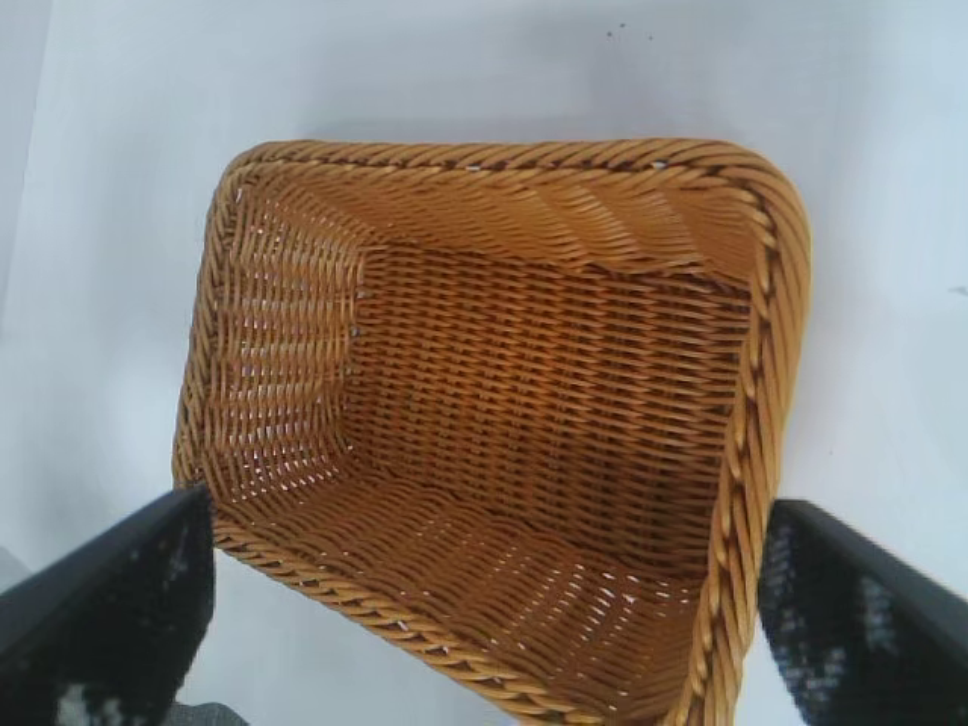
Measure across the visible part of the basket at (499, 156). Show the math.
Physical size ~ 18.4 cm
Edge pixels: (445, 673), (526, 144)
Size in the image = sqrt((526 - 445)**2 + (673 - 144)**2) = 535 px
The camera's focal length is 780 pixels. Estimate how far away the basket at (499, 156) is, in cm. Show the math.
Distance from the camera = focal length * physical size / size in the image = 780 * 18.4 / 535 = 26.8 cm
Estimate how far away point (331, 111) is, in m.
0.429
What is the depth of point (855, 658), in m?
0.097
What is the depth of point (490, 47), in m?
0.372
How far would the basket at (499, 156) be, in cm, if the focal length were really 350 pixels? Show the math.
Distance from the camera = focal length * physical size / size in the image = 350 * 18.4 / 535 = 12.0 cm
